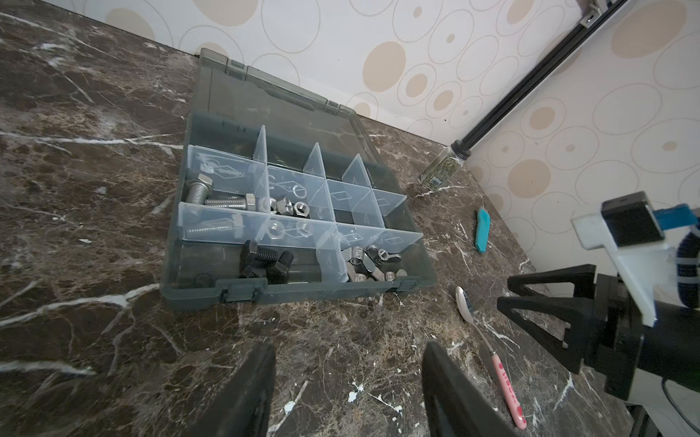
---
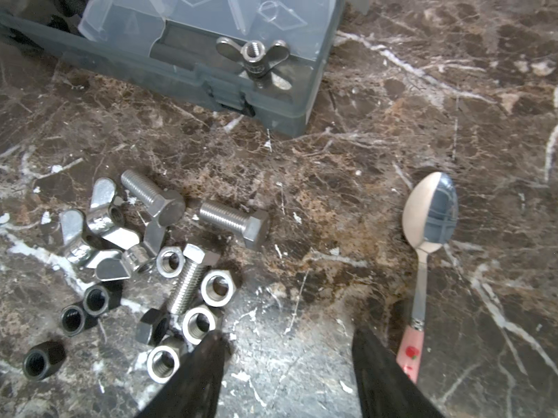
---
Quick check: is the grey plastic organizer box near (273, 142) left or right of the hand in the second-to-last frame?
left

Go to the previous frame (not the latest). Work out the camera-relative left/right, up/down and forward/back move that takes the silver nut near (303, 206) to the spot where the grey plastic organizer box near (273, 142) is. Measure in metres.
left 0.038 / up 0.080 / back 0.006

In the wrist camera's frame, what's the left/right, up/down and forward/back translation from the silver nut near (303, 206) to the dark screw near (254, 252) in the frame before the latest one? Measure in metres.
left 0.033 / down 0.046 / back 0.087

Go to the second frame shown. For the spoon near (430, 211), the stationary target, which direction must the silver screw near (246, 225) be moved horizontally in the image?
right

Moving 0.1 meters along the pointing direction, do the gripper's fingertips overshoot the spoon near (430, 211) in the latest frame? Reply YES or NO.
YES

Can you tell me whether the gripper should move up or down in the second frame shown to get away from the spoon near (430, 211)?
down

